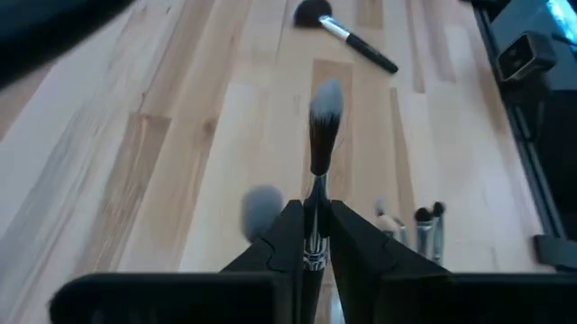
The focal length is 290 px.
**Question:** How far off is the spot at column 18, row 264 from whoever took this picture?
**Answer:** It's roughly 0.209 m from the lens.

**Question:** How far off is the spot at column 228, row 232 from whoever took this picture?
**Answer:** It's roughly 0.239 m from the lens.

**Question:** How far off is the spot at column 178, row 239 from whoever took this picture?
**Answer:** It's roughly 0.232 m from the lens.

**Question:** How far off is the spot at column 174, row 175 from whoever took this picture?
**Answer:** It's roughly 0.256 m from the lens.

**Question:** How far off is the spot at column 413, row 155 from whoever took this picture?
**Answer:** It's roughly 0.298 m from the lens.

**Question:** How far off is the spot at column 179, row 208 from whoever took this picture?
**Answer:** It's roughly 0.243 m from the lens.

